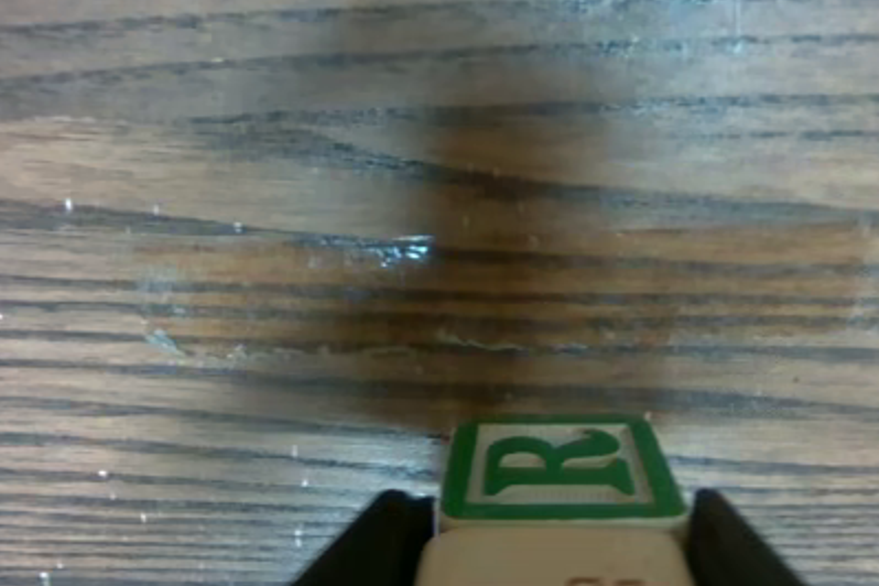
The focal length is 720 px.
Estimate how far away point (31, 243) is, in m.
0.10
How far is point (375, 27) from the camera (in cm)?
9.9
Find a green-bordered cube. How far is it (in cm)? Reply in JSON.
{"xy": [545, 468], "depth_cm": 9.3}
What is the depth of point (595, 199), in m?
0.10
